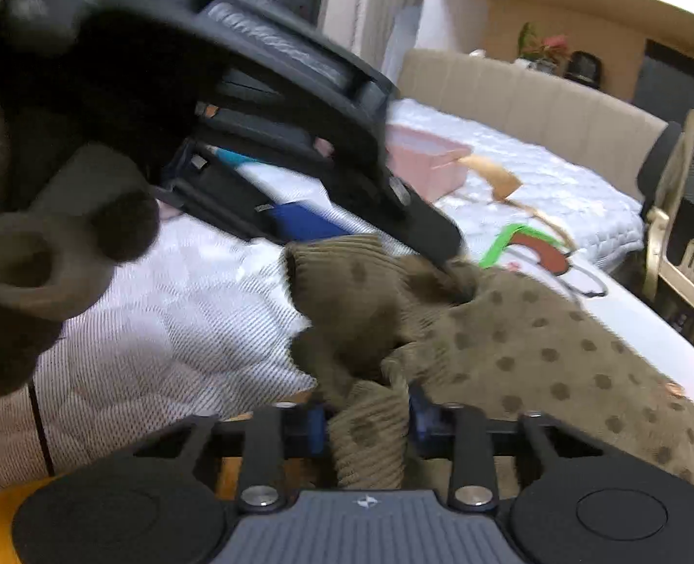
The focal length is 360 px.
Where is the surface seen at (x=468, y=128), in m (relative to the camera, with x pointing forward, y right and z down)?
(1.174, 0.429, -0.560)

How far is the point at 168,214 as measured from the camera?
0.317 m

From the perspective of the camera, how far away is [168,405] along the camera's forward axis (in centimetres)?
15.8

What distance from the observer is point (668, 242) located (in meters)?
0.687

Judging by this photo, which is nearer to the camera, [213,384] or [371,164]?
[371,164]

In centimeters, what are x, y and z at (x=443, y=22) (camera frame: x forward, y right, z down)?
(163.4, 52.0, -150.1)

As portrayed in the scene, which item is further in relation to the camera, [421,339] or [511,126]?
[511,126]

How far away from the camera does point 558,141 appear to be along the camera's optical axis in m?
1.149

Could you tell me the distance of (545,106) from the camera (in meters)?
1.157

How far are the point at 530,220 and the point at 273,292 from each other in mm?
366

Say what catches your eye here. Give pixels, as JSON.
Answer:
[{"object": "garment", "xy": [532, 344]}]

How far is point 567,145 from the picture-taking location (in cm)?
112.0

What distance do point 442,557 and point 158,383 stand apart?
6.70 inches

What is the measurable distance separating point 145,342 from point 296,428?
0.463ft

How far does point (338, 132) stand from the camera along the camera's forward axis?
7.8 cm

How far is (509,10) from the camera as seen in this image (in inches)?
60.34

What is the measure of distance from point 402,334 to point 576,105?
1.417 m
